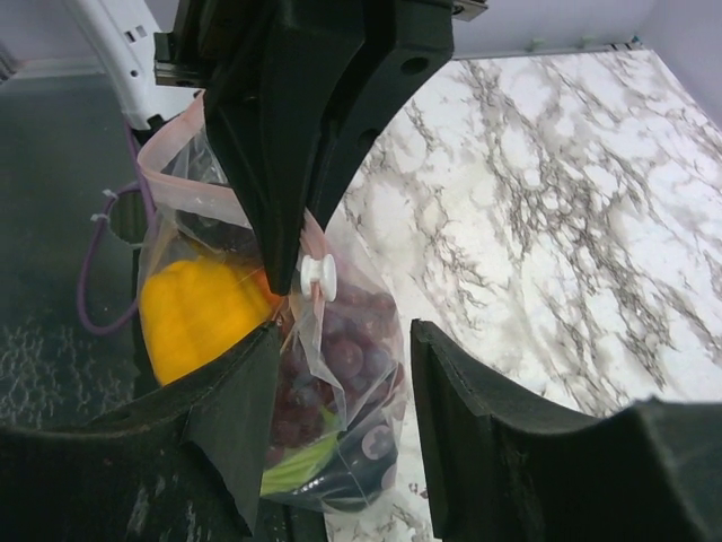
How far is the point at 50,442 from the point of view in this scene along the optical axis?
42mm

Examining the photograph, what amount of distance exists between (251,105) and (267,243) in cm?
5.3

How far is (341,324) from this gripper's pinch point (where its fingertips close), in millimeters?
110

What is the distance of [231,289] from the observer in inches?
9.46

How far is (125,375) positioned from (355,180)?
34.2 cm

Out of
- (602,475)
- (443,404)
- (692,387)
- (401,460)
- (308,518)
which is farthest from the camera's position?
(692,387)

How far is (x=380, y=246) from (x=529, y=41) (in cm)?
53.2

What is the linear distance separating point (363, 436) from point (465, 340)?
23.2 cm

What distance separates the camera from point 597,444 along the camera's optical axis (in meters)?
0.04

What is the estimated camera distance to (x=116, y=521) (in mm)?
57

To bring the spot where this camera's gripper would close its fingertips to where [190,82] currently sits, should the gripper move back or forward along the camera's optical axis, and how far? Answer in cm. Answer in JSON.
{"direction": "forward", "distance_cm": 1.9}

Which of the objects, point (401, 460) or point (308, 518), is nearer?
point (308, 518)

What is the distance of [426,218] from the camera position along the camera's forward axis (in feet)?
1.81

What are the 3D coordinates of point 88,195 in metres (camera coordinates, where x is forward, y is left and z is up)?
(0.517, 0.326, 0.092)

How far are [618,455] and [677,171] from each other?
760 millimetres

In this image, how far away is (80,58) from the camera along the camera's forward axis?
616 millimetres

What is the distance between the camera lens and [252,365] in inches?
4.37

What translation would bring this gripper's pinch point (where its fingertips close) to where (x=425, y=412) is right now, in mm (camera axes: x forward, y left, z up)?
(-27, -23, -19)

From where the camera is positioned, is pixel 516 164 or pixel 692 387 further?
pixel 516 164

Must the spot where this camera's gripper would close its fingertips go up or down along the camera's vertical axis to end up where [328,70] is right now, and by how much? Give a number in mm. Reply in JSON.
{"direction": "up", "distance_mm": 73}

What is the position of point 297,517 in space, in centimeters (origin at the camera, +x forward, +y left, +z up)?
(38.4, 5.9, -21.3)

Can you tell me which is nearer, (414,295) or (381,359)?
(381,359)

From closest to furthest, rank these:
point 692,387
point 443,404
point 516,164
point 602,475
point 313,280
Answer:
point 602,475
point 443,404
point 313,280
point 692,387
point 516,164

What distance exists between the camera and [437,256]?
1.723ft

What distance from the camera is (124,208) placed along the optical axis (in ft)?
1.68

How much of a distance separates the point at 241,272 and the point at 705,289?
1.880 feet

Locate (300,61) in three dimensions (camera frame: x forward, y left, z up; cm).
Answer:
(11.1, 1.6, 5.4)
